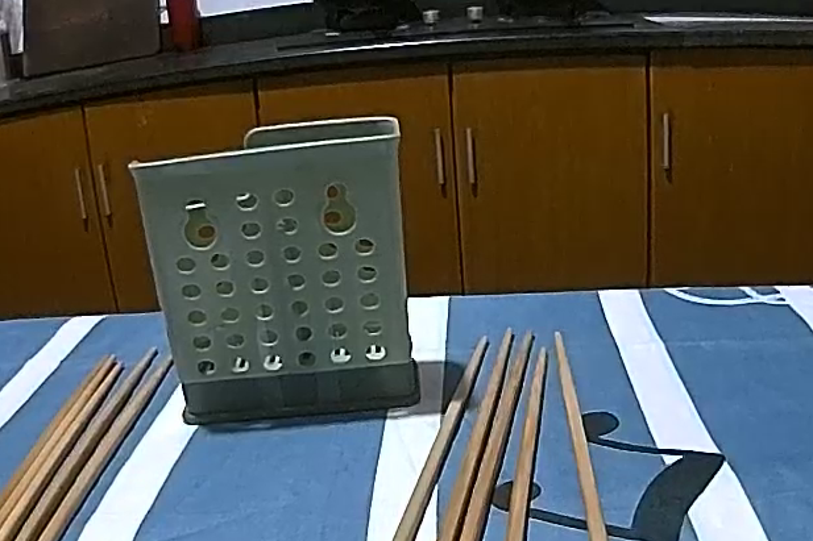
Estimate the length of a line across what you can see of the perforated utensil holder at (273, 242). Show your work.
Real span ≈ 12.7 cm
Edges: (156, 281), (403, 261)
Span in pixels = √((403 − 156)² + (281 − 261)²) = 248 px
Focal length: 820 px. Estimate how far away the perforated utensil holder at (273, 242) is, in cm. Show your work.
Depth = focal length × real span ÷ span in pixels = 820 × 12.7 ÷ 248 = 42.0 cm
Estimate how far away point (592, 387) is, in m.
0.442
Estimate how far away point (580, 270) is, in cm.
164.3
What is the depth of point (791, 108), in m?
1.507
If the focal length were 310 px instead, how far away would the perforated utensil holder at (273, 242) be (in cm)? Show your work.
Depth = focal length × real span ÷ span in pixels = 310 × 12.7 ÷ 248 = 15.9 cm
